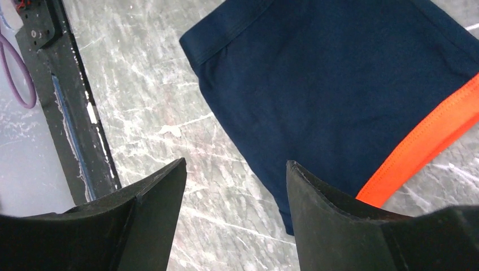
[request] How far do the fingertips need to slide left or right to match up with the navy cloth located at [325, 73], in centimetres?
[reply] right: 7.0 cm
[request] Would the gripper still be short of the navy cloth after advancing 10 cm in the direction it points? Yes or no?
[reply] no
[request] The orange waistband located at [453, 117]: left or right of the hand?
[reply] right
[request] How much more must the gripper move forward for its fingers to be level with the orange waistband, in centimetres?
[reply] about 3.3 cm
